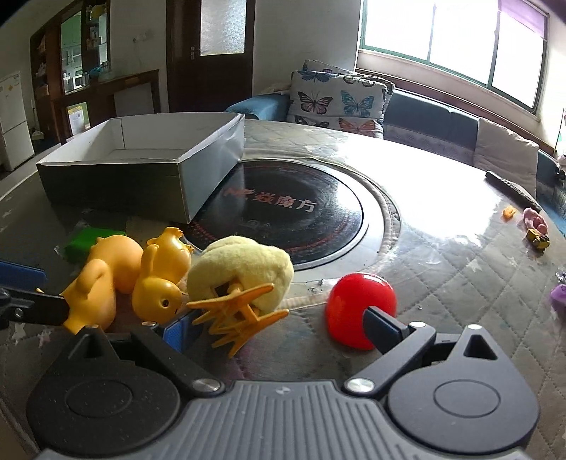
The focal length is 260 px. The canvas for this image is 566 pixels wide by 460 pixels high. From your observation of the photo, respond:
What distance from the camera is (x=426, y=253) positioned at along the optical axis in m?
0.251

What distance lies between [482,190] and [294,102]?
54.04 inches

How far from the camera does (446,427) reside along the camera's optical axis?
35 mm

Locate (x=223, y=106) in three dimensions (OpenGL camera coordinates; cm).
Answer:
(-54.8, 130.0, -218.3)

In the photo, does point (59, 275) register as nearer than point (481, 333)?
No

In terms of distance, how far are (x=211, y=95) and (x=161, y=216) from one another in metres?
2.392

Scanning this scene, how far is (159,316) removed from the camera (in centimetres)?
14.8

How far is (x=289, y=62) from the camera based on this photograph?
163.8cm

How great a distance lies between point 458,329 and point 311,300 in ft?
0.431

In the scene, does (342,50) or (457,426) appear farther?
(342,50)

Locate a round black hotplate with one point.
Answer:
[293, 216]

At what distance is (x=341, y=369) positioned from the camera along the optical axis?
0.157m

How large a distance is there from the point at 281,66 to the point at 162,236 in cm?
202.2

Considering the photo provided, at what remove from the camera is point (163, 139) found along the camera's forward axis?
1.307 ft

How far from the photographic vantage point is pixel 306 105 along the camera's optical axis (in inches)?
57.38

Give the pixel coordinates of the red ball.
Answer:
(358, 308)

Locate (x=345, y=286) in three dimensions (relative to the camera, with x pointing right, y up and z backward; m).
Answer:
(0.045, -0.029, -0.182)

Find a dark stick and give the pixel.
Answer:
(512,189)

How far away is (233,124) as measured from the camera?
32.0 cm

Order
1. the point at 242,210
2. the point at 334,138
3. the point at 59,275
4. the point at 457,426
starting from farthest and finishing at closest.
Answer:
the point at 334,138
the point at 242,210
the point at 59,275
the point at 457,426
